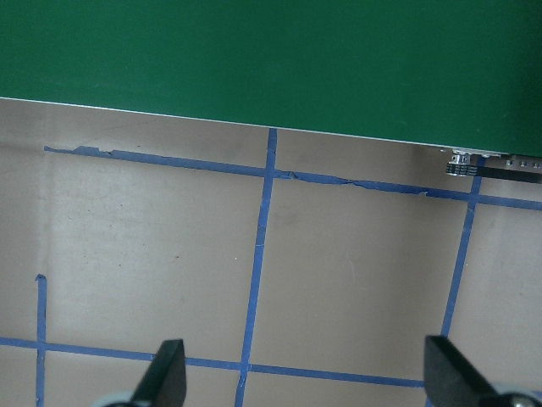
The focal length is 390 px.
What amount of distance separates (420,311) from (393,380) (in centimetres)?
9.5

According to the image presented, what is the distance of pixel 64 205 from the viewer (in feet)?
1.460

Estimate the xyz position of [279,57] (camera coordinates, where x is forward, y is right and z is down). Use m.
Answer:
(0.355, 0.006, -0.132)

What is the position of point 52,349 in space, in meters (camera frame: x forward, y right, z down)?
(0.473, -0.266, 0.176)

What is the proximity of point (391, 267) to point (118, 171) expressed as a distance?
0.332m

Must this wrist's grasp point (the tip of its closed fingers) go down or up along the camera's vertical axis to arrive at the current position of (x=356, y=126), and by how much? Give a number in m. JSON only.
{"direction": "up", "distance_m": 0.129}

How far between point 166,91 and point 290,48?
0.390ft

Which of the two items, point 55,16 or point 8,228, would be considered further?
point 8,228

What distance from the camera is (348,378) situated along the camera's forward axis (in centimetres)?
48.7

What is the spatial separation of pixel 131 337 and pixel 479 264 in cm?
42.4

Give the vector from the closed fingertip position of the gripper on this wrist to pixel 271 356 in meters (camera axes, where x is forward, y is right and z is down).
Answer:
(0.321, -0.013, 0.129)

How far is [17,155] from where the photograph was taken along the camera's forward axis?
1.425ft

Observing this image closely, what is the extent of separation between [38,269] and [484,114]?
503 mm

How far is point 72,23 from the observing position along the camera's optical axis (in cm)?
34.7

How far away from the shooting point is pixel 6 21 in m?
0.345

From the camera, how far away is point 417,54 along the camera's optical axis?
357 millimetres

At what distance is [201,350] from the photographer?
478 millimetres

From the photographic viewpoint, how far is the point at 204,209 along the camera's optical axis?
1.474 feet

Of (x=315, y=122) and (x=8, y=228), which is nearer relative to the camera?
(x=315, y=122)

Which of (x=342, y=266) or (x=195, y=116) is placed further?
(x=342, y=266)

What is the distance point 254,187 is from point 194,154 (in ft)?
0.250

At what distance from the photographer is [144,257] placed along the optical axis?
45.7 cm

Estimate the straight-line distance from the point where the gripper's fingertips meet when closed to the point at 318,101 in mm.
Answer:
253

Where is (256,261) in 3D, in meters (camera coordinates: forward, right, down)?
(0.461, -0.019, 0.068)

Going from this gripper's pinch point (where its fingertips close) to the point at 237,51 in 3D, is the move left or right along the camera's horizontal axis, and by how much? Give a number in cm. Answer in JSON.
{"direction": "left", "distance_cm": 4.3}
